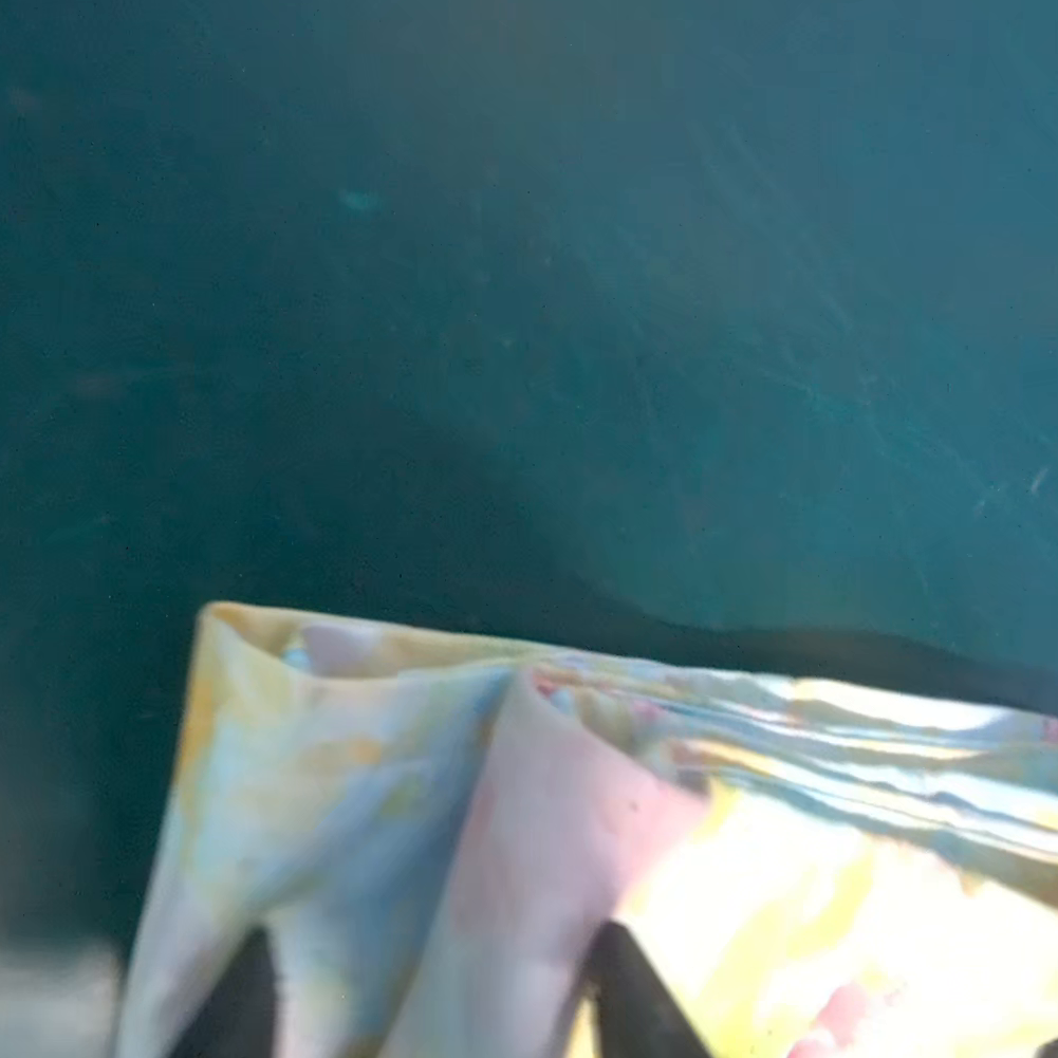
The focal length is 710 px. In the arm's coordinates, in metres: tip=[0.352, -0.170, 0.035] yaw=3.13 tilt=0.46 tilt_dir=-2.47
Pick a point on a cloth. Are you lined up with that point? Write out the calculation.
Cloth: at (895, 878)
Spot straight below the gripper: (440, 913)
Gap right in the image ≈ 0.092 m
Gap up in the image ≈ -0.021 m (as if seen from straight overhead; perspective puts the point's pixel above the landing spot)
Image right, in the arm's axes = (cos(yaw), sin(yaw)) = (cos(3.13), sin(3.13)) = (-1.000, 0.012)
Image up, in the arm's axes = (-sin(yaw), cos(yaw)) = (-0.012, -1.000)
Move = gap right * image right + gap up * image up = 0.092 * (-1.000, 0.012) + (-0.021) * (-0.012, -1.000) = (-0.092, 0.022) m
New position = tip + move = (0.352, -0.170) + (-0.092, 0.022) = (0.260, -0.148) m
Distance to move = sqrt((-0.092)^2 + 0.022^2) = 0.095 m
Lined up (within 0.02 m)? 0.095 >= 0.02, so no
